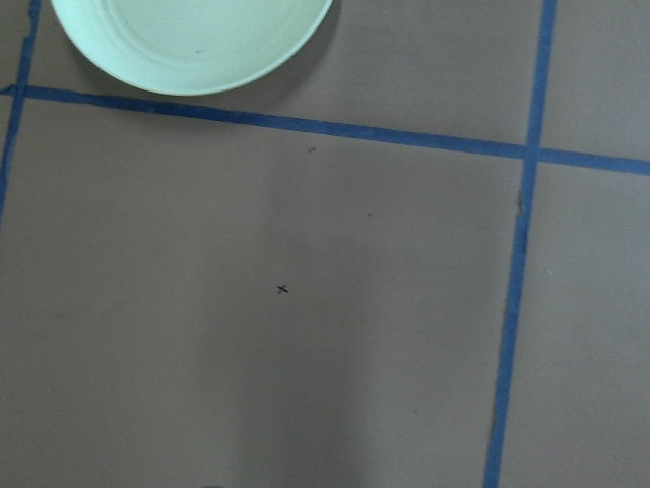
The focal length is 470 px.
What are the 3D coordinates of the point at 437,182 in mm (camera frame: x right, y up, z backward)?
(82, 44, -348)

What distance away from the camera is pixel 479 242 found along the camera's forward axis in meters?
0.343

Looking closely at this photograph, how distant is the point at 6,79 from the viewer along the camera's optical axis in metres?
0.383

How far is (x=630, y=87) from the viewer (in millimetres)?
340

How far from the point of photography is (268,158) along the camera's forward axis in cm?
36.0

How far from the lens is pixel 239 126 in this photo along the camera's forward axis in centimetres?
36.3

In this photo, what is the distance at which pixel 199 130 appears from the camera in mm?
366

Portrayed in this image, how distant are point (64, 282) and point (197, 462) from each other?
0.173 meters

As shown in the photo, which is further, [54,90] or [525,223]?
[54,90]

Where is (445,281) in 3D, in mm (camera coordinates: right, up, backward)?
(87, -28, -344)

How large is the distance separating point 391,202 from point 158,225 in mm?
180

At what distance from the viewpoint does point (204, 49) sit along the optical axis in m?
0.363

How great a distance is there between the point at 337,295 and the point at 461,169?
0.429 ft

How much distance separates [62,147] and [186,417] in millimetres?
233

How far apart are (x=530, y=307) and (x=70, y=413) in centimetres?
35.6

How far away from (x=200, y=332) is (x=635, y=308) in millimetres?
316

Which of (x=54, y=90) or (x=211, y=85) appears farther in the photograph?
(x=54, y=90)

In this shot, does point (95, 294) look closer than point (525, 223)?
No

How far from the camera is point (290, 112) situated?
36.0cm

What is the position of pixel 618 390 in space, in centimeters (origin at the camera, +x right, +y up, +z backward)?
(20.5, -10.5, -33.0)

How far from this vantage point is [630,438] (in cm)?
32.7
